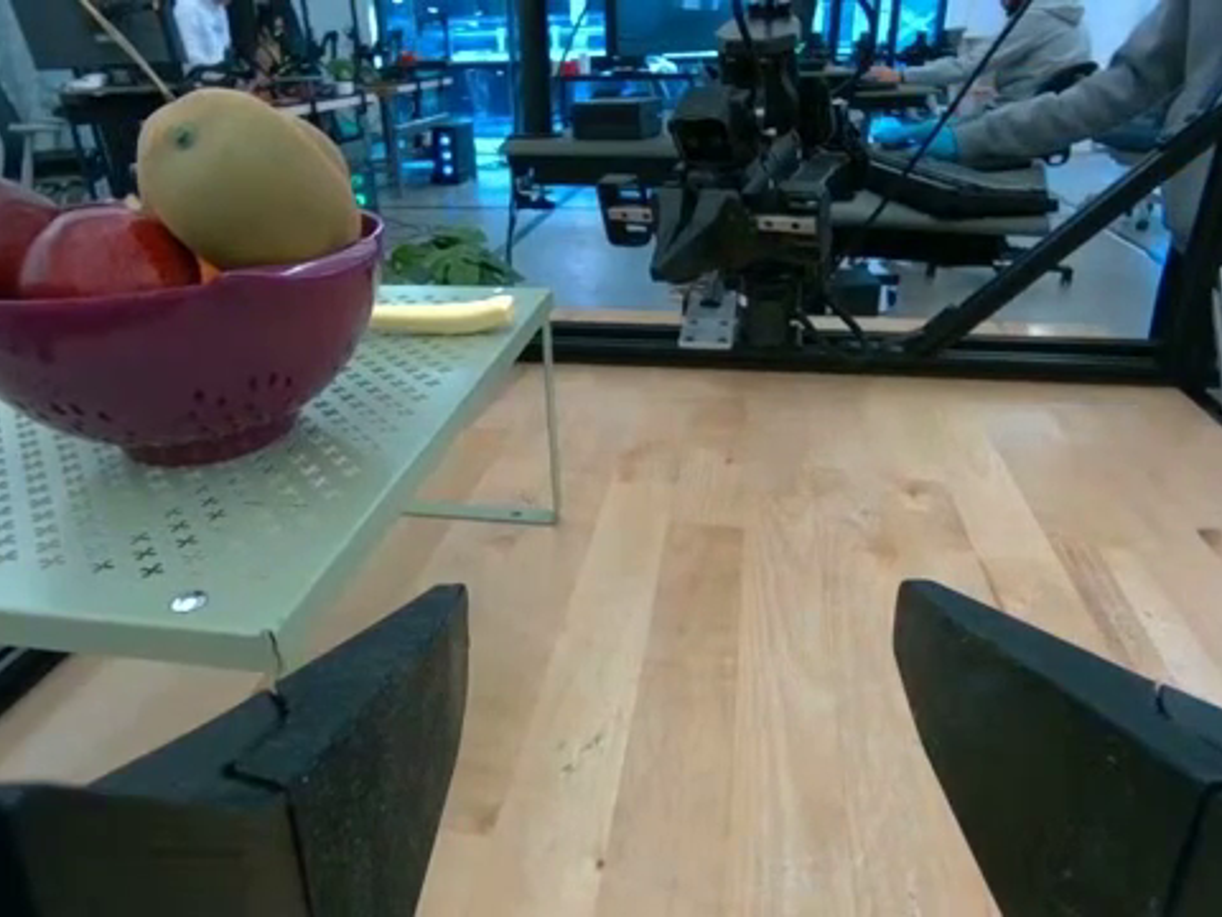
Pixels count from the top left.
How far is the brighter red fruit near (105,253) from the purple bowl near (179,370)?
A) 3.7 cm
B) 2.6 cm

A) 3.7 cm

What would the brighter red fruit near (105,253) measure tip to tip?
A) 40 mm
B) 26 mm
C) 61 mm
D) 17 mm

A) 40 mm

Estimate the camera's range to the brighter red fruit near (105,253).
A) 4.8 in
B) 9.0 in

B) 9.0 in

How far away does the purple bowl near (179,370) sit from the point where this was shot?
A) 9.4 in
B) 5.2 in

A) 9.4 in

